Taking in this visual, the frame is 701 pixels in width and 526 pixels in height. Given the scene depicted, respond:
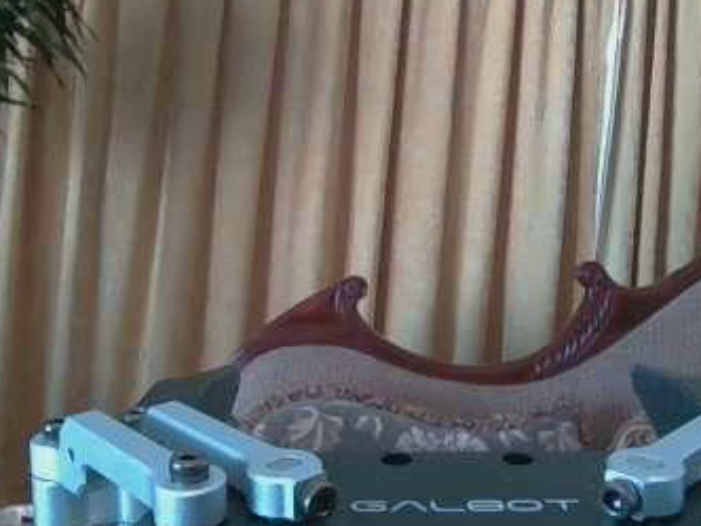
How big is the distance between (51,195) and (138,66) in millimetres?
459

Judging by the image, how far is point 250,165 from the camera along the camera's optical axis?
8.210ft

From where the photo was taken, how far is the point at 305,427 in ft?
5.516

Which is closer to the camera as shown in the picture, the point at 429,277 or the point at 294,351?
the point at 294,351

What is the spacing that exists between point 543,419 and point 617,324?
357mm

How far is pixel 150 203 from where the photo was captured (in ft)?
8.251

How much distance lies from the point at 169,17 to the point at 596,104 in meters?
1.304

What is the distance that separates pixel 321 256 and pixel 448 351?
18.54 inches

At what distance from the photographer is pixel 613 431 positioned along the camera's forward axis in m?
1.785

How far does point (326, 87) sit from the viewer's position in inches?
97.29

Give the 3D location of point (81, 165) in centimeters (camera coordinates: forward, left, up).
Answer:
(248.8, 79.4, 29.0)

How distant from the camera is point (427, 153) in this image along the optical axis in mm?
2462

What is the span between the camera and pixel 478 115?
8.061 ft

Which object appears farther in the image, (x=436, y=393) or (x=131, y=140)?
(x=131, y=140)

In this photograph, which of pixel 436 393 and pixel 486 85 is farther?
pixel 486 85

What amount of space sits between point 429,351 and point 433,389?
0.585 meters

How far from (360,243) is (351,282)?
0.543 meters

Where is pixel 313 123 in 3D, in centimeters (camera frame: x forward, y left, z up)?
(248.1, 11.0, 41.9)

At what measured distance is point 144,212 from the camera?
8.256 feet

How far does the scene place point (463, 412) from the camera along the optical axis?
183.4 centimetres

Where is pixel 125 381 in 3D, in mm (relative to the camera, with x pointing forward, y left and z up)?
(2561, 668, -348)
